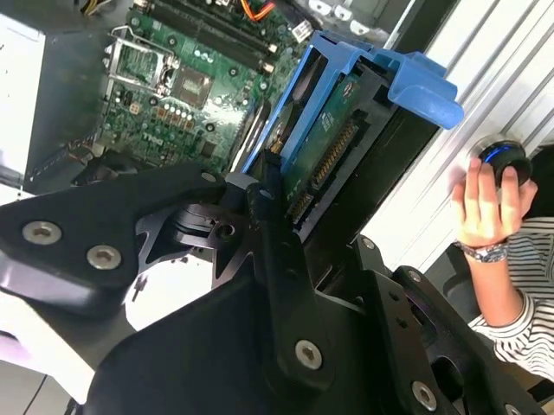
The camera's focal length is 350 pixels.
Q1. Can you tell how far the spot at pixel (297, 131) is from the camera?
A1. Along the camera's viewing axis, the spot at pixel (297, 131) is 14.8cm out.

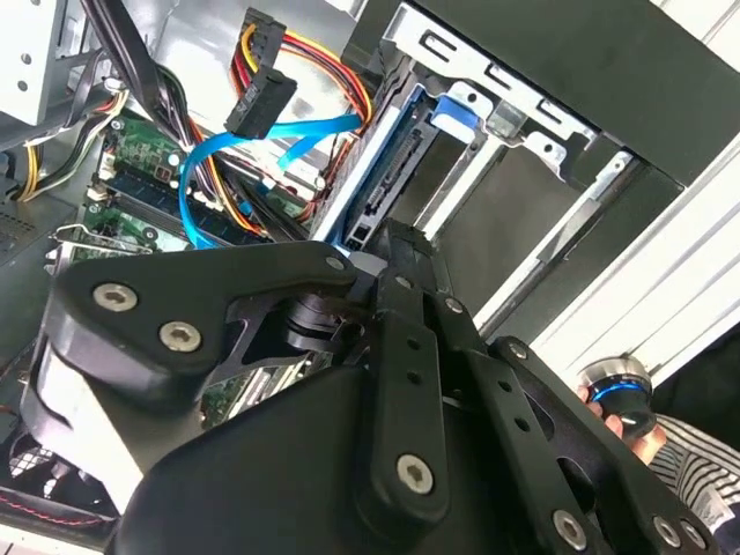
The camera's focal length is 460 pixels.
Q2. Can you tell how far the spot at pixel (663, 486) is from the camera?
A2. Along the camera's viewing axis, the spot at pixel (663, 486) is 9.1cm out.

